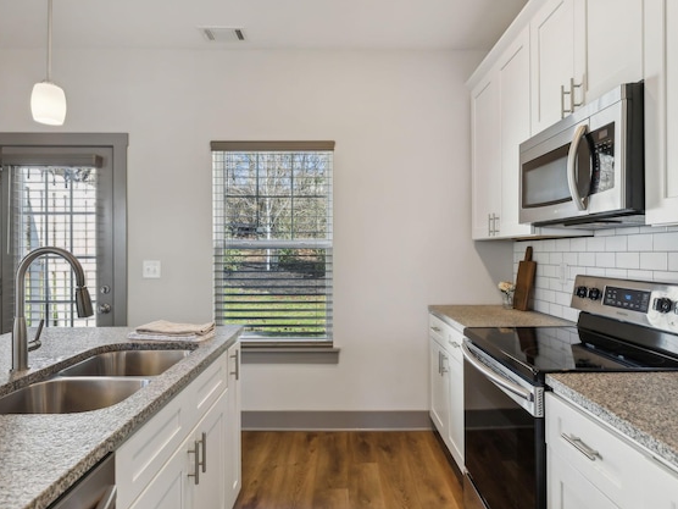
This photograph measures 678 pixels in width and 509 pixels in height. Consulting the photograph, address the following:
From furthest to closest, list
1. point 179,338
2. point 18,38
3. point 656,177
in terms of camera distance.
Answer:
1. point 18,38
2. point 179,338
3. point 656,177

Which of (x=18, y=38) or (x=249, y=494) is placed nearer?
(x=249, y=494)

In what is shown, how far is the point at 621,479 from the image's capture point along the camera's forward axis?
94cm

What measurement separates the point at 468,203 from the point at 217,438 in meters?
2.20

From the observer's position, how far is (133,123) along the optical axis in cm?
295

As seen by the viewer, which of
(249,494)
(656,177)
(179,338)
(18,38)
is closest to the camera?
(656,177)

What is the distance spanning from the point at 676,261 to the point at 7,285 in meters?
3.92

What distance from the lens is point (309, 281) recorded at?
9.63 ft

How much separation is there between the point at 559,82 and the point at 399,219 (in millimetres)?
1370

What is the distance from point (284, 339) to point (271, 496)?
39.8 inches

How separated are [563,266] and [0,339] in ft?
9.26

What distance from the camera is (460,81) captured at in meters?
2.92

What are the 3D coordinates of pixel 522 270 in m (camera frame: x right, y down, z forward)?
(1.21, 0.10, 2.69)

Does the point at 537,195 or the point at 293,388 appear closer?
the point at 537,195

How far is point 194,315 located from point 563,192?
2.43 meters

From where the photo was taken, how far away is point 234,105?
294 cm

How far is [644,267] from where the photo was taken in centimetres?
170

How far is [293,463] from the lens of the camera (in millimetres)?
2461

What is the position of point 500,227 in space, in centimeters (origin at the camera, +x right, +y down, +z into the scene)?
(95, -16, 240)

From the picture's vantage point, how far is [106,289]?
295 centimetres

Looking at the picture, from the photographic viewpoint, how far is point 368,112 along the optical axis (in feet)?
9.57

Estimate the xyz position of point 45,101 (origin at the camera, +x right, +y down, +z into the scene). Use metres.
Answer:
(-1.27, -0.66, 1.79)
